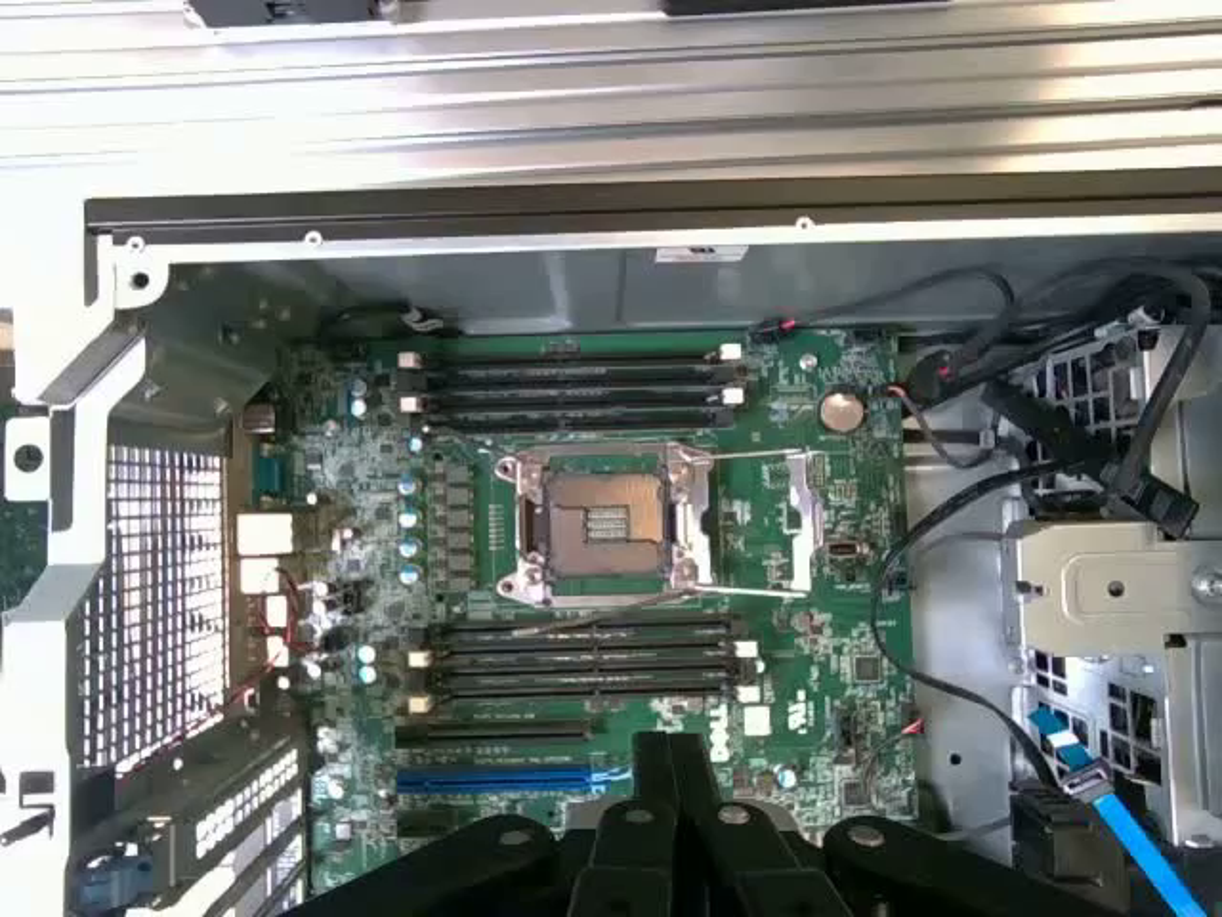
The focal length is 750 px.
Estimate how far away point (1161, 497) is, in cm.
27.2
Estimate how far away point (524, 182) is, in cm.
37.8
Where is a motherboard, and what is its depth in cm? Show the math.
Location: (579, 543)
Opposite edges: (300, 620), (877, 562)
Apparent size = sqrt((877 - 300)^2 + (620 - 562)^2) = 580 px
Real size ≈ 27.5 cm
Depth = focal length * real size / apparent size = 750 * 27.5 / 580 = 35.6 cm
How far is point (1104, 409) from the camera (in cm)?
30.4
